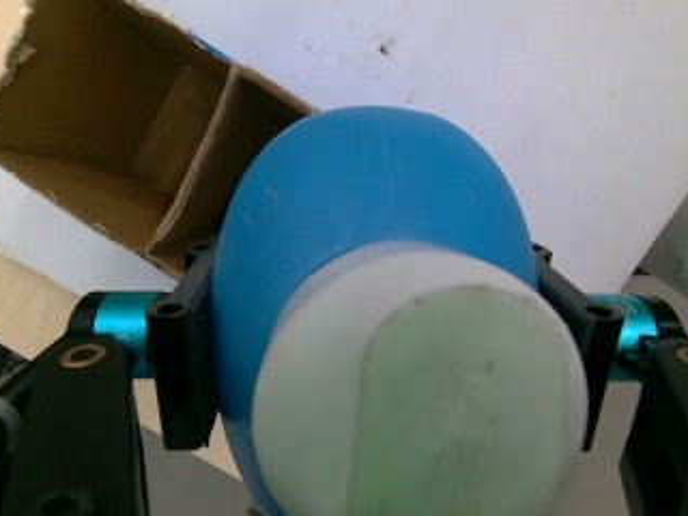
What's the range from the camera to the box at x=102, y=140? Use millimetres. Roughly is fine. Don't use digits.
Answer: three hundred thirteen millimetres
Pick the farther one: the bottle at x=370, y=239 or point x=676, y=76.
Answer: point x=676, y=76
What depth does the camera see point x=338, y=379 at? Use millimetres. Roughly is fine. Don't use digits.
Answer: fifty-six millimetres
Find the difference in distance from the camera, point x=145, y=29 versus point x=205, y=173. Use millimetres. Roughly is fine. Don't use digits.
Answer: thirty-eight millimetres
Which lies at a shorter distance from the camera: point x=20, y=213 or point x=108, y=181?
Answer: point x=108, y=181
